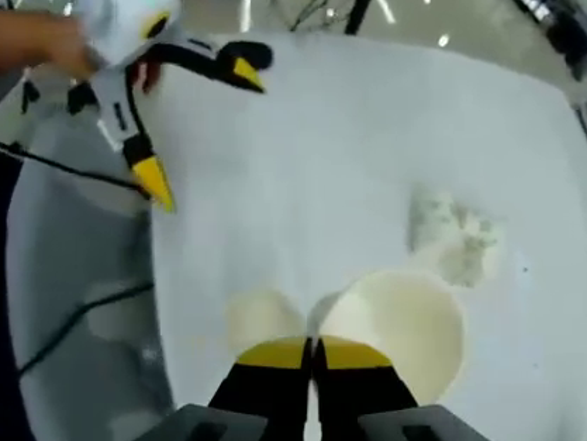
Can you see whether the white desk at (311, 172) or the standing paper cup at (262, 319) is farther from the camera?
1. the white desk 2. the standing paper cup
1. the white desk
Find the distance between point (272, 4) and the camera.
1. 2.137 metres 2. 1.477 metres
2. 1.477 metres
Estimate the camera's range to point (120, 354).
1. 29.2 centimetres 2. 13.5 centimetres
1. 29.2 centimetres
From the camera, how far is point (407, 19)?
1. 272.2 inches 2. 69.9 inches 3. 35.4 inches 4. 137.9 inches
2. 69.9 inches
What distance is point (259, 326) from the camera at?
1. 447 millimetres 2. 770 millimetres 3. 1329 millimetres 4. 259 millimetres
4. 259 millimetres
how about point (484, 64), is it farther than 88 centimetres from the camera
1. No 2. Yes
1. No
